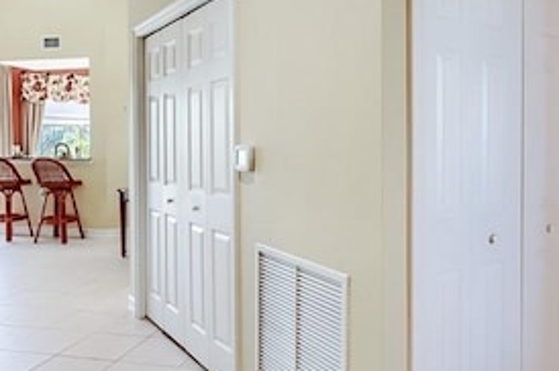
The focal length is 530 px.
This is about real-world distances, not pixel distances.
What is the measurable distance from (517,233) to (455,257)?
37cm

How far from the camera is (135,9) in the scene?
12.2 ft

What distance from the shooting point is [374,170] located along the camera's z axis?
1.69 metres

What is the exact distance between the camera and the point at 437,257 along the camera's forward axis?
186 centimetres

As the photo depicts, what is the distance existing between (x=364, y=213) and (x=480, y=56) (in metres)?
0.75

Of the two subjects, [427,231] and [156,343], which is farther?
[156,343]

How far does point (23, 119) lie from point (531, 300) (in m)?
8.28

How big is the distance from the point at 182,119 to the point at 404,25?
177cm

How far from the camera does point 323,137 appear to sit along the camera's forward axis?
1.92 metres

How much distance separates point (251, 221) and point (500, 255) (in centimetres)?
104

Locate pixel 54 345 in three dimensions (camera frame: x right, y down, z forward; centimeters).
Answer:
(-142, 100, 347)

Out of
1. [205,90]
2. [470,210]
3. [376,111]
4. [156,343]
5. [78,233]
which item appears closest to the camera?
[376,111]

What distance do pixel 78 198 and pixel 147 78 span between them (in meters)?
4.40

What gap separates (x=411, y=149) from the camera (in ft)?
5.59

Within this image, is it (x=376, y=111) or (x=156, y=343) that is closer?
(x=376, y=111)

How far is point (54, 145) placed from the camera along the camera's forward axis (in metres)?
8.69

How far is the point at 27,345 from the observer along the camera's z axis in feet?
11.4

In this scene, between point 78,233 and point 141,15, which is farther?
point 78,233

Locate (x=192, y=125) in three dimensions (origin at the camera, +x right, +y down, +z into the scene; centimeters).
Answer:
(-49, -35, 301)

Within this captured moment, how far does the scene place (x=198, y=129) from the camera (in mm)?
2930

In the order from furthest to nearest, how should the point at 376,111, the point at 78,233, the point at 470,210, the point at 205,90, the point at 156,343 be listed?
1. the point at 78,233
2. the point at 156,343
3. the point at 205,90
4. the point at 470,210
5. the point at 376,111

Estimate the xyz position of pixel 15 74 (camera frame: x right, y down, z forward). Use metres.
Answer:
(-4.11, -1.76, 8.28)

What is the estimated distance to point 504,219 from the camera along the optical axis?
2065 millimetres
